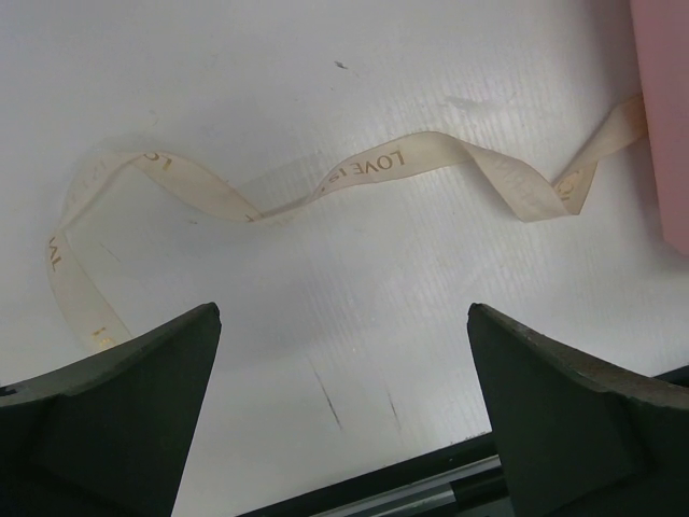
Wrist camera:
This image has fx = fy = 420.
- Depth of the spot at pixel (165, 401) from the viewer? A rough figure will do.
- 11 cm
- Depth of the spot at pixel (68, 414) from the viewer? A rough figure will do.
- 7 cm
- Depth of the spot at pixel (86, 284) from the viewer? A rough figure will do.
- 27 cm
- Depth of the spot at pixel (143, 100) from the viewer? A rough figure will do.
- 24 cm
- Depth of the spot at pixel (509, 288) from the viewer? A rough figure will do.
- 28 cm
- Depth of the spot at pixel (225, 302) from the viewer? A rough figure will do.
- 27 cm
